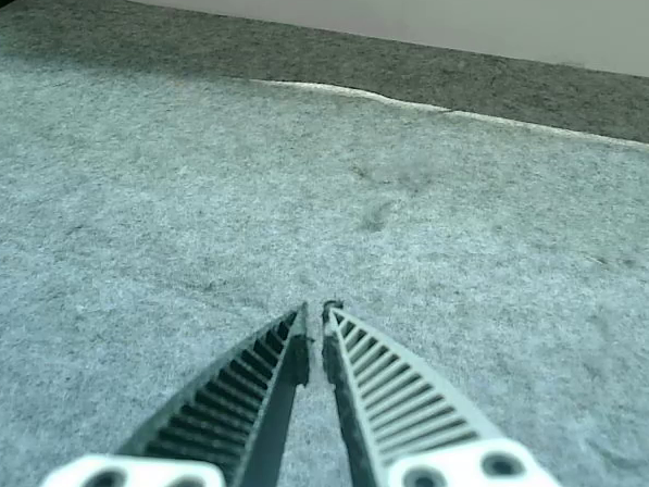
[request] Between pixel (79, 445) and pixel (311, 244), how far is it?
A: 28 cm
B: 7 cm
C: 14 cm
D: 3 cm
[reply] C
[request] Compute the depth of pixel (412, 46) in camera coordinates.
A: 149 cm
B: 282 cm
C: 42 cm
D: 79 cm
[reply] C
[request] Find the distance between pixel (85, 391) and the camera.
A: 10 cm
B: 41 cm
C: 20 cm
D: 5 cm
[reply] C
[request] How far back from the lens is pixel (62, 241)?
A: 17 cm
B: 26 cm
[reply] B
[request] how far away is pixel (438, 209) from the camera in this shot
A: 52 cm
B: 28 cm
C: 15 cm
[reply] B
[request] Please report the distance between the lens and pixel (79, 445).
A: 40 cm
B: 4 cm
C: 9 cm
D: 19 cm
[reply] D
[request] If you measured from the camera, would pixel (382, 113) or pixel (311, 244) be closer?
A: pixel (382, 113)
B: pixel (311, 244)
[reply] B
